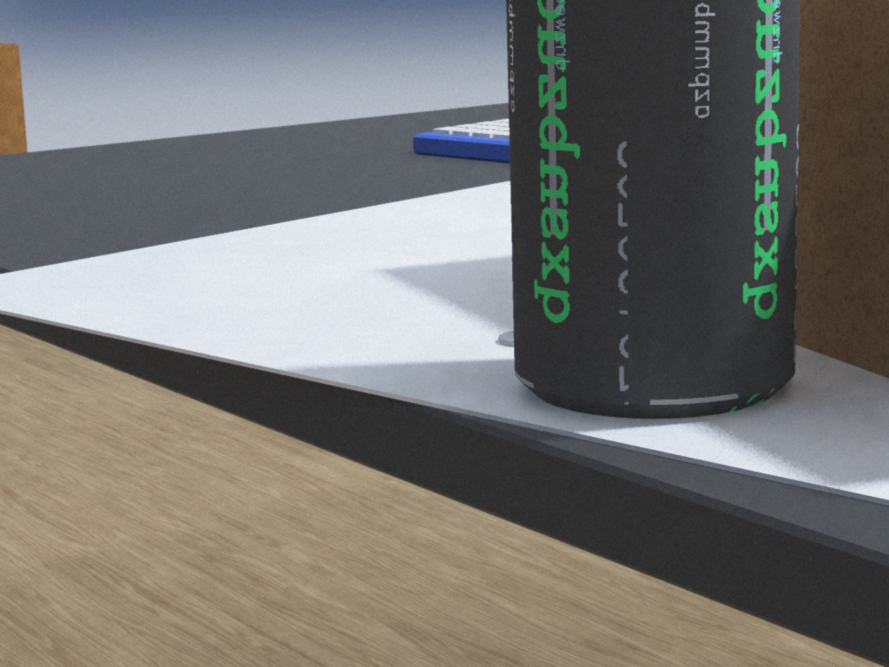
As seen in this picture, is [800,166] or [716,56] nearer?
[716,56]

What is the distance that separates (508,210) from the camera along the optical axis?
0.945m

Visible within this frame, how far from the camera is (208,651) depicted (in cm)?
211.7

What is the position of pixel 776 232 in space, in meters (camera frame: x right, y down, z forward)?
(0.099, -0.030, 0.534)

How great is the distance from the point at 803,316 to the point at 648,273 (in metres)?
0.118

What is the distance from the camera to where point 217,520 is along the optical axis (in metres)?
2.592

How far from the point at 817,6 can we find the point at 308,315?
0.231 meters

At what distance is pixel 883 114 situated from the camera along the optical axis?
1.848 feet

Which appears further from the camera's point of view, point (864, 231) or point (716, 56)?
point (864, 231)

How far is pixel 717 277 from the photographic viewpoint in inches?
20.63

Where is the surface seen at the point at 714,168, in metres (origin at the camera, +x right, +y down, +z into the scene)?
(0.078, -0.048, 0.517)

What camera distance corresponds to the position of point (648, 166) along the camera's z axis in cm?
51.5

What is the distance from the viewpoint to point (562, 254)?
53.3 cm

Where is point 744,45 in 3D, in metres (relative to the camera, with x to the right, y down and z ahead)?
(0.086, -0.083, 0.513)

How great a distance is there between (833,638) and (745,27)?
179mm

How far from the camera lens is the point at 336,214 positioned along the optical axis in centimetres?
94.8

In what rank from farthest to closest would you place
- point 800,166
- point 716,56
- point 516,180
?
point 800,166 → point 516,180 → point 716,56

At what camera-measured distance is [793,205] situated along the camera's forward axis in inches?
21.41

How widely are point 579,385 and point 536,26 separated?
0.352 feet

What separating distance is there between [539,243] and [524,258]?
0.011m

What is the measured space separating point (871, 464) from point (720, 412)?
0.209 ft

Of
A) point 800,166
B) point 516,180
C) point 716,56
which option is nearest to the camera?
point 716,56
